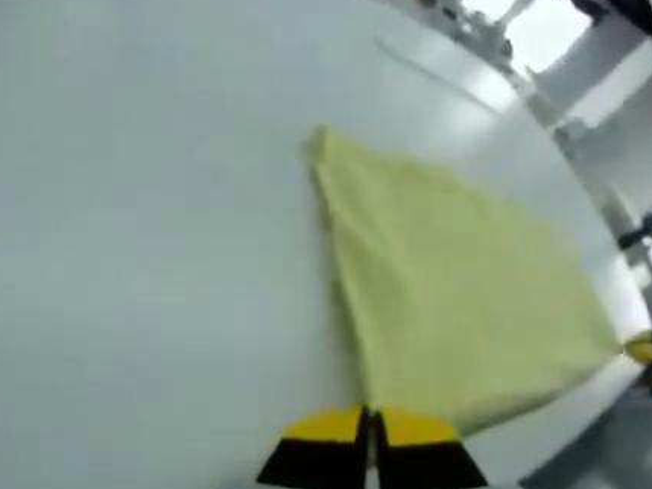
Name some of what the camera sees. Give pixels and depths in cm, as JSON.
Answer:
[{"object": "yellow garment", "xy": [455, 289], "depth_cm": 20.4}, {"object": "white table", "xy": [99, 266], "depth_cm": 12.3}]

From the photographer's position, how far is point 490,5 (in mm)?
4990

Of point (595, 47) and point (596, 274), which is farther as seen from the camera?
point (595, 47)

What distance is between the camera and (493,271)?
237mm

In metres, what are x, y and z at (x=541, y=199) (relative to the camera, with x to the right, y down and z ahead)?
(0.331, -0.077, 0.419)

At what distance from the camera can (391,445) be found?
0.081 m

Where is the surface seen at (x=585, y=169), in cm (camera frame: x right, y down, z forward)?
(395.9, -129.4, 373.9)

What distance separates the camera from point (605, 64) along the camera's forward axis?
250.1 centimetres

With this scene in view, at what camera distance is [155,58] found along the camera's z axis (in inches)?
8.53

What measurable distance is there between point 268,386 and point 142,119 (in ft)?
0.593

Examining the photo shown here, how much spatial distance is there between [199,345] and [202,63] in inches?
9.31

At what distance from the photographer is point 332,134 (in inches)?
9.26

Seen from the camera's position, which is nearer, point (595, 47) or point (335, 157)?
point (335, 157)

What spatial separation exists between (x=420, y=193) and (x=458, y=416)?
0.555ft

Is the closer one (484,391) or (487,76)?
(484,391)

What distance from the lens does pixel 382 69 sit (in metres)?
0.397

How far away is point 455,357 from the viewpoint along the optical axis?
6.69 inches

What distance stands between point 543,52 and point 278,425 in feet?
21.567
